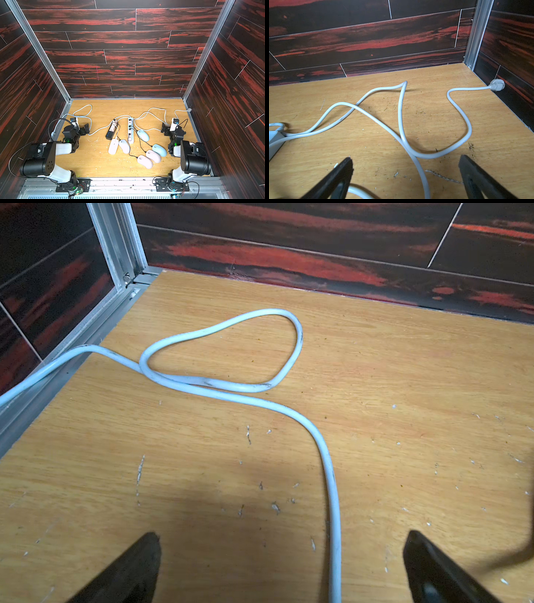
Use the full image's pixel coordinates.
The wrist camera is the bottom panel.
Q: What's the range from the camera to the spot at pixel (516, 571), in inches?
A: Roughly 6.3 inches from the viewpoint.
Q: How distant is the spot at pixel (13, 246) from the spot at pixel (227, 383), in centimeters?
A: roughly 25.0 centimeters
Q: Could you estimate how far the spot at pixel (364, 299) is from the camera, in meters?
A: 0.396 meters, roughly.
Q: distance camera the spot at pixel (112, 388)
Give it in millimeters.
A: Around 234 millimeters.
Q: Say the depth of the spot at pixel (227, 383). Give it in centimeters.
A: 24.0 centimeters, roughly.
